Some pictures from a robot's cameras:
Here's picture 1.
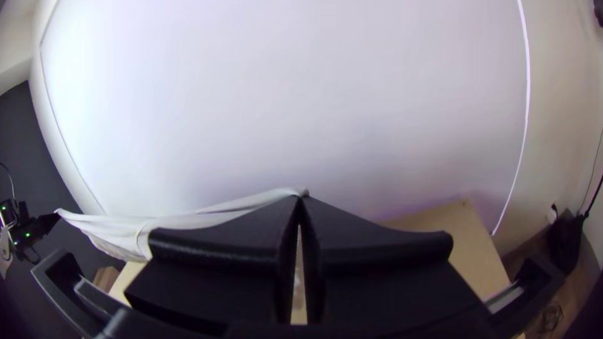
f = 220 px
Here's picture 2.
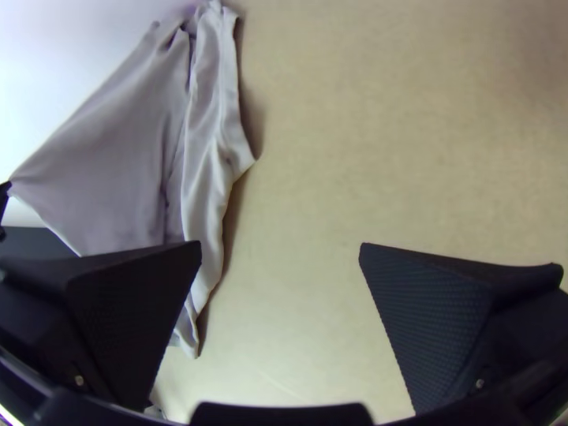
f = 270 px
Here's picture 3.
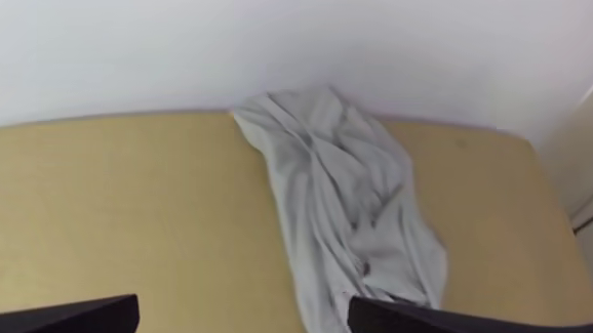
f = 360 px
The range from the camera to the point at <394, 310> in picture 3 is 8.2 centimeters.
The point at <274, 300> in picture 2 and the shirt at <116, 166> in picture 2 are 24.5 centimeters apart.
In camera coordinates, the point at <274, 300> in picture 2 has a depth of 25.6 centimeters.
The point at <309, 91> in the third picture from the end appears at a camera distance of 40.5 centimeters.
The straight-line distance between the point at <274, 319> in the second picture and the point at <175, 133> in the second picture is 25.4 centimeters.
